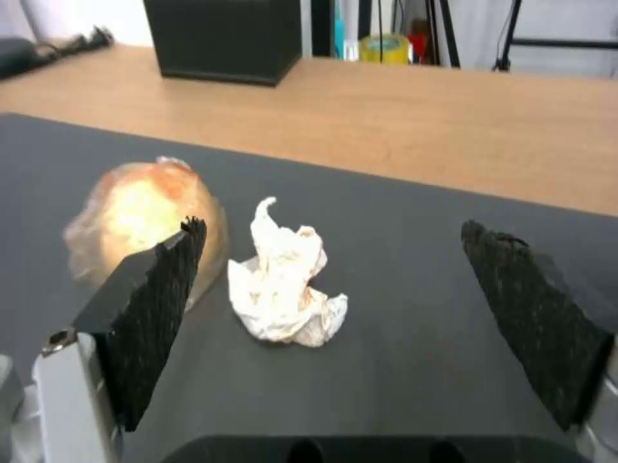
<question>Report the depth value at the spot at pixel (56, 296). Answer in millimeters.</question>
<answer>208mm.</answer>
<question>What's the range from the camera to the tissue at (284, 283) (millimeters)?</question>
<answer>176mm.</answer>
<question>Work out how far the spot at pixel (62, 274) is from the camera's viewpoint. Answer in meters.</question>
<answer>0.221m.</answer>
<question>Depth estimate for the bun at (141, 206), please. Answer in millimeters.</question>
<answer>180mm.</answer>
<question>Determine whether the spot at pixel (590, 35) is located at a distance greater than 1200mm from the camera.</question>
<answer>Yep.</answer>
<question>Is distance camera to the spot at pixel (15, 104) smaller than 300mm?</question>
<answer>Nope.</answer>
